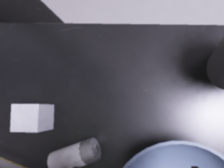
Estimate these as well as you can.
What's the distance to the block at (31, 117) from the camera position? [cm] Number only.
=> 20.3
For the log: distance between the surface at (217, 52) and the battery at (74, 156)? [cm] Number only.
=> 17.6
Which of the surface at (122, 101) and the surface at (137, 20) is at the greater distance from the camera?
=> surface at (137, 20)
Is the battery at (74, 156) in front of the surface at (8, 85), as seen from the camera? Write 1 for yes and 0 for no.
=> 1
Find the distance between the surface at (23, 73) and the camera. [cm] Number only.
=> 24.7
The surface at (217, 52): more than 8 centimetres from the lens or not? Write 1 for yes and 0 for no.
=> 1
